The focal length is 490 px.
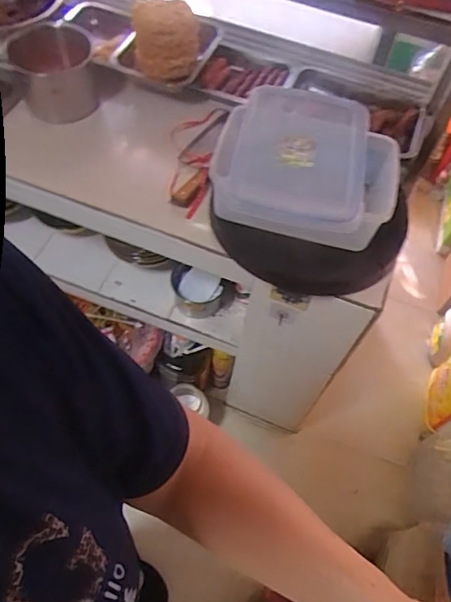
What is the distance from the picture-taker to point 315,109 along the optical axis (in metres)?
0.885

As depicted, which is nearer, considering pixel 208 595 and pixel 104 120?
pixel 104 120

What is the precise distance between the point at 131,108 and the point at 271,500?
94.1 centimetres

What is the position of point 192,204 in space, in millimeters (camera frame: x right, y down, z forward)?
(-63, -187, 947)

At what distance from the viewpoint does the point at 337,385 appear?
1725mm

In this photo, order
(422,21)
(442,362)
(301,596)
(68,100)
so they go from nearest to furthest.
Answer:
(301,596) → (422,21) → (68,100) → (442,362)

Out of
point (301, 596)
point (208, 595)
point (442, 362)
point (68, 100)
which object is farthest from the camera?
point (442, 362)

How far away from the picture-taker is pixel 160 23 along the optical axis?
0.960 meters

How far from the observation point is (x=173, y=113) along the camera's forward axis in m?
1.100

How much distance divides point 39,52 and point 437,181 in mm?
1718

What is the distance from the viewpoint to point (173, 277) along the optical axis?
49.45 inches

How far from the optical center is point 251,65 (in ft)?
3.720

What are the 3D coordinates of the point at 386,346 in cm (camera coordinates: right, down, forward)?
(59.3, 16.9, 178.1)

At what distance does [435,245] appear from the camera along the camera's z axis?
6.737 ft

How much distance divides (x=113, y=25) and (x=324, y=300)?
2.705 ft

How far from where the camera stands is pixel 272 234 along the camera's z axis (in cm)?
88.0

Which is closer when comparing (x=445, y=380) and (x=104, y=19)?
(x=104, y=19)

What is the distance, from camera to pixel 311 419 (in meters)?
1.660

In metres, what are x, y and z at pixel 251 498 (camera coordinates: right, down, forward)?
(0.022, 0.168, 0.408)

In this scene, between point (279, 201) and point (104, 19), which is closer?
point (279, 201)

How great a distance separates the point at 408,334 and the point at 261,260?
1.120m

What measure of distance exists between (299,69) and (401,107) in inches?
9.88

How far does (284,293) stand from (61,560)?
721 millimetres
